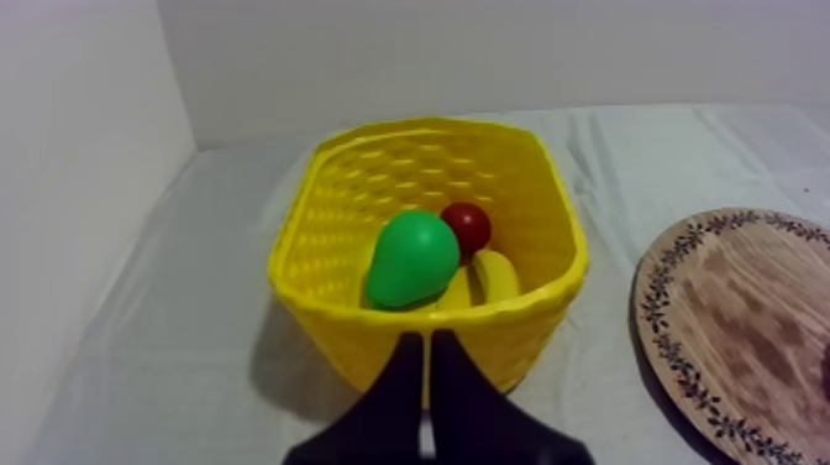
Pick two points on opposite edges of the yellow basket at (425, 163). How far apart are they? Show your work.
Real size ~ 18.9 cm
Edges: (272, 254), (587, 254)
Size in pixels = 587 - 272 = 315 px
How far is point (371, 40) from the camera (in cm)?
61.3
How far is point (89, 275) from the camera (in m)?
0.433
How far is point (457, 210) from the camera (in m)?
0.407
